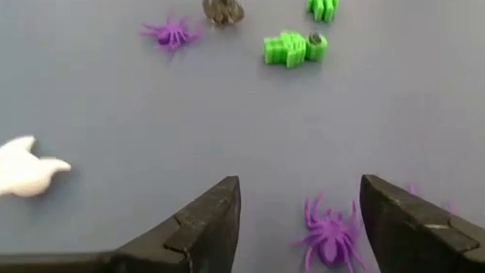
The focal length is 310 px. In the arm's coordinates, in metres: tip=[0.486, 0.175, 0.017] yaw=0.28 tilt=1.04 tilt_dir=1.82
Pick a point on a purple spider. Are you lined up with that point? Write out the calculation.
Purple spider: at (329, 237)
Going straight down, the gripper lands at: (292, 217)
Gap right in the image ≈ 0.015 m
Gap up in the image ≈ -0.007 m
Image right, in the arm's axes = (cos(yaw), sin(yaw)) = (cos(0.28), sin(0.28)) = (0.961, 0.276)
Image up, in the arm's axes = (-sin(yaw), cos(yaw)) = (-0.276, 0.961)
Move = gap right × image right + gap up × image up = 0.015 × (0.961, 0.276) + (-0.007) × (-0.276, 0.961) = (0.016, -0.003) m
Target = tip + move = (0.486, 0.175) + (0.016, -0.003) = (0.502, 0.172) m
Length of the move = √(0.016² + (-0.003)²) = 0.016 m
Lined up (within 0.02 m)? 0.016 < 0.02, so yes
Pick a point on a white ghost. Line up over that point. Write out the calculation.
White ghost: at (19, 168)
Going straight down, the gripper lands at: (292, 217)
Gap right in the image ≈ -0.103 m
Gap up in the image ≈ 0.011 m
Image right, in the arm's axes = (cos(yaw), sin(yaw)) = (cos(0.28), sin(0.28)) = (0.961, 0.276)
Image up, in the arm's axes = (-sin(yaw), cos(yaw)) = (-0.276, 0.961)
Move = gap right × image right + gap up × image up = -0.103 × (0.961, 0.276) + 0.011 × (-0.276, 0.961) = (-0.102, -0.018) m
Target = tip + move = (0.486, 0.175) + (-0.102, -0.018) = (0.384, 0.157) m
Length of the move = √((-0.102)² + (-0.018)²) = 0.104 m
Lined up before the move (within 0.02 m)? 0.104 ≥ 0.02, so no
